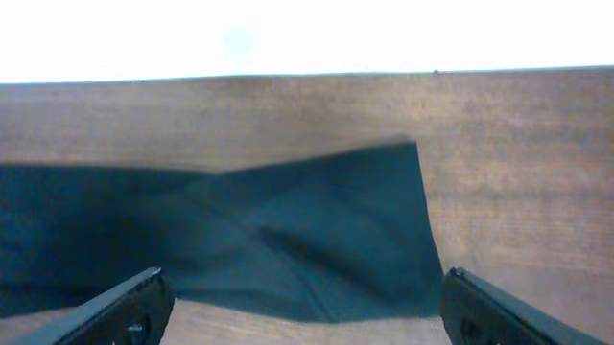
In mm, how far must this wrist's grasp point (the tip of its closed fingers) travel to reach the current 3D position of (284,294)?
145

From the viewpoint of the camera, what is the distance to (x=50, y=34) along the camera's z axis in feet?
0.93

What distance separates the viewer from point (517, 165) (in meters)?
0.22

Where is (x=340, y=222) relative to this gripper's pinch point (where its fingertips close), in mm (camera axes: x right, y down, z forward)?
(27, 4, 140)

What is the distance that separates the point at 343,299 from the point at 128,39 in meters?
0.28

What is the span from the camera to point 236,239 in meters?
0.25

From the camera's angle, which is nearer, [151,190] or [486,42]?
[486,42]

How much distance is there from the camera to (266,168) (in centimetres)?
26.3

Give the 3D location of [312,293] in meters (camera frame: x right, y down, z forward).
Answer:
(0.006, 0.088, 0.224)

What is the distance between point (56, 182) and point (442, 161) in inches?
14.44

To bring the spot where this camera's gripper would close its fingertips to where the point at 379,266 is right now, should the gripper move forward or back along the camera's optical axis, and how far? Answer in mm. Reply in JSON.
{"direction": "forward", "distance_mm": 124}

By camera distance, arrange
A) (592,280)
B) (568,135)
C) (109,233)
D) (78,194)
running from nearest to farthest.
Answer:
(592,280) < (568,135) < (109,233) < (78,194)

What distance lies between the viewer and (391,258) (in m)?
0.22

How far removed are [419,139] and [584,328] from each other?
0.15 meters

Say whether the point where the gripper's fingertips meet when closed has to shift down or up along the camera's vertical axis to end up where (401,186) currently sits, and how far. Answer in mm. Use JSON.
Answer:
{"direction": "up", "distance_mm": 24}

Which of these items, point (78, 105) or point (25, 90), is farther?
point (25, 90)

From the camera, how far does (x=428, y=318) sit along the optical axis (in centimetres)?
20.2

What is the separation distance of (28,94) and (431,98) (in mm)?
449

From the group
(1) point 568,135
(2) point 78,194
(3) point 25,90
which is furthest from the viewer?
(3) point 25,90

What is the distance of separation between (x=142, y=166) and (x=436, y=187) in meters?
0.26

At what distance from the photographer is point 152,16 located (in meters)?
0.24

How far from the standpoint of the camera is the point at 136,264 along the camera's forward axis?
265mm

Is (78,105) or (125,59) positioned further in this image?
(78,105)

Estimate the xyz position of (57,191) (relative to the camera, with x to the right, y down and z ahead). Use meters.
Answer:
(-0.249, 0.020, 0.311)

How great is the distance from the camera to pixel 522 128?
0.22 meters

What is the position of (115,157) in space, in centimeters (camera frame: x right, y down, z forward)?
(-18.7, -1.4, 30.6)

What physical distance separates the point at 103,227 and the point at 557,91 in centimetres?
39.2
